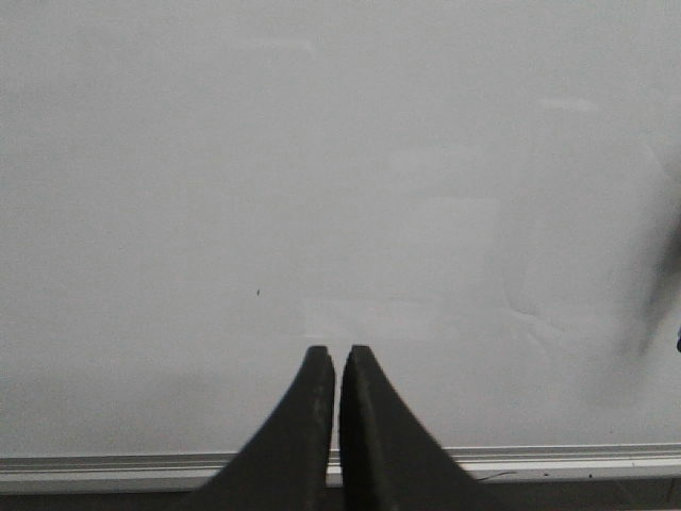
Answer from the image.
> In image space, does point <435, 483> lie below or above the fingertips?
below
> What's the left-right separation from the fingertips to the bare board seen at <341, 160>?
0.2 centimeters right
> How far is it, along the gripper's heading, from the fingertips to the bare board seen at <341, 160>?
11.6 centimeters
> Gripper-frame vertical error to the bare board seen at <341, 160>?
2.5 centimeters up
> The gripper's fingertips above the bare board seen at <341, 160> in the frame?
no
